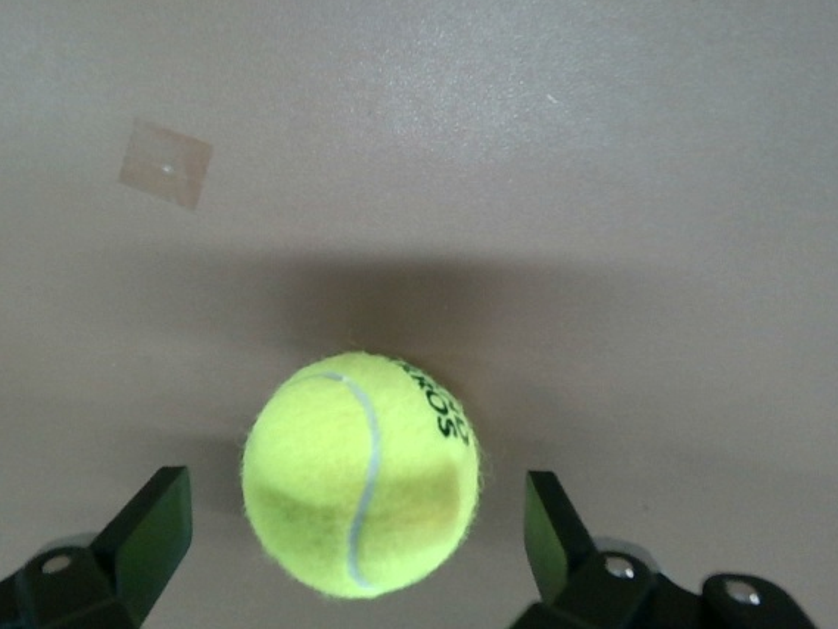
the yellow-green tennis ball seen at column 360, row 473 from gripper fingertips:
18 millimeters
